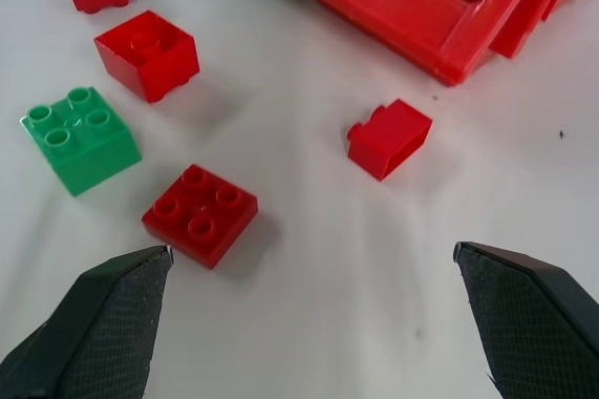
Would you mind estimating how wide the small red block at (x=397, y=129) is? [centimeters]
~2.5 centimeters
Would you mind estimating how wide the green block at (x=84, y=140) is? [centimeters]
~3.3 centimeters
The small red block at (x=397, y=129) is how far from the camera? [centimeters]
~18.9 centimeters
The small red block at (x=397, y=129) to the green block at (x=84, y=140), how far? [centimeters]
~13.6 centimeters
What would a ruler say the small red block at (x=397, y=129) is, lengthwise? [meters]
~0.037 meters
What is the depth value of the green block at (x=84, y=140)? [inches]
~6.8 inches
